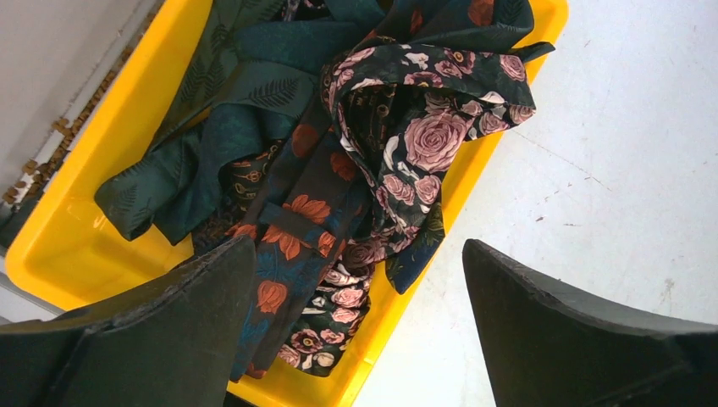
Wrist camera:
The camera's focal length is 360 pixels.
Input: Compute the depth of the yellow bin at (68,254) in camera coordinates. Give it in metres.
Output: Approximately 0.261 metres.
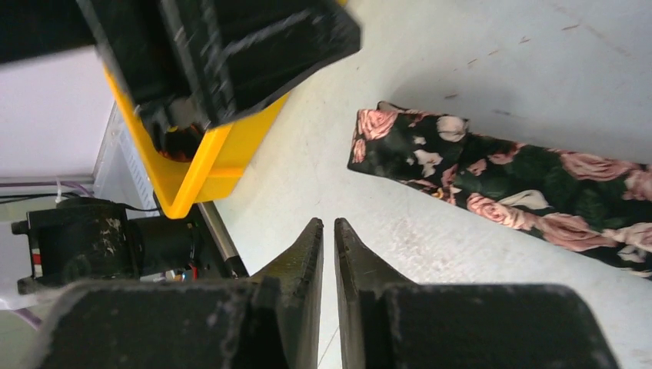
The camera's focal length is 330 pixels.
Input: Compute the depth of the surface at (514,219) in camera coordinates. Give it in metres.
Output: Approximately 0.171 metres.
